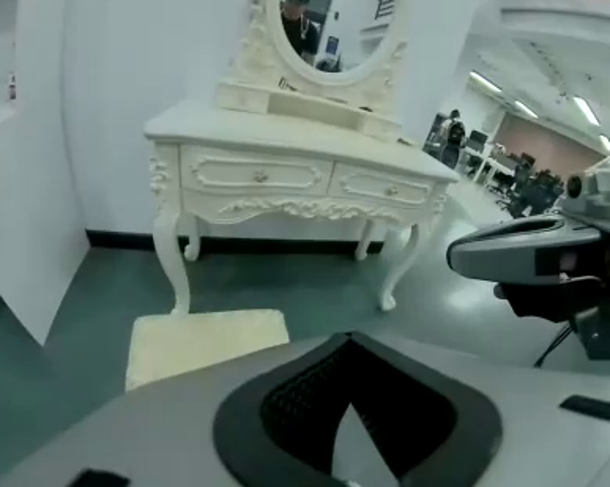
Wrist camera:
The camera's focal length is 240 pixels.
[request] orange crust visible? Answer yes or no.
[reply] No.
[request] stool visible? Answer yes or no.
[reply] Yes.
[request] Locate any table and estimate the distance from the camera (millimetres).
[reply] (292, 159), 544 mm
